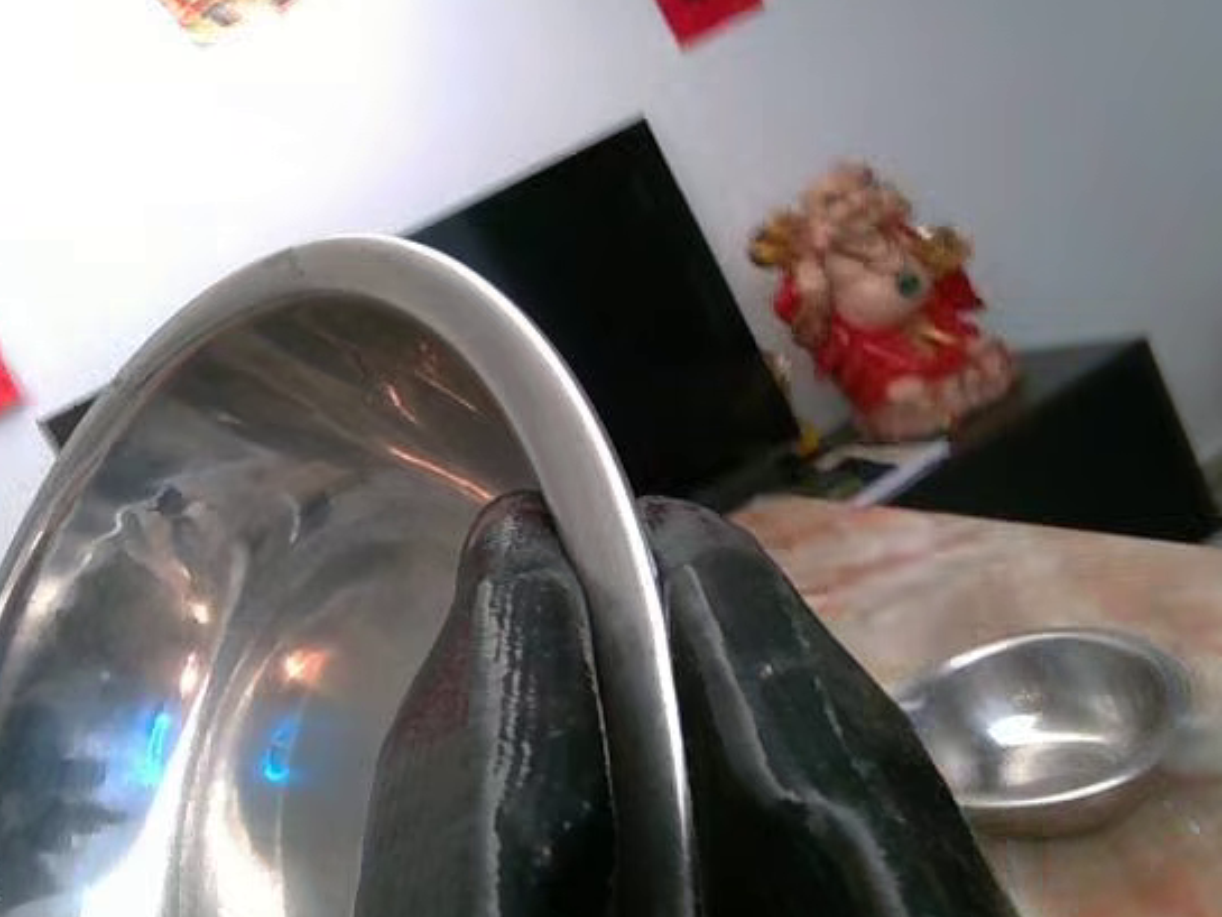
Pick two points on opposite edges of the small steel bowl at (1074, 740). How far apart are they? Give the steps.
True size: about 8.6 cm
Opposite edges: (1013, 637), (1117, 812)
Size in the image = sqrt((1117 - 1013)^2 + (812 - 637)^2) = 204 px
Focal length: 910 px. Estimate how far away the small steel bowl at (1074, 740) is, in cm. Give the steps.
Depth = focal length * true size / size in the image = 910 * 8.6 / 204 = 38.4 cm
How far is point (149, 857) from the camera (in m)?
0.169
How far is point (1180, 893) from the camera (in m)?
0.312
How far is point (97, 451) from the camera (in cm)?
16.2
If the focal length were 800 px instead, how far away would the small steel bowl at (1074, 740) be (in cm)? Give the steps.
Depth = focal length * true size / size in the image = 800 * 8.6 / 204 = 33.7 cm
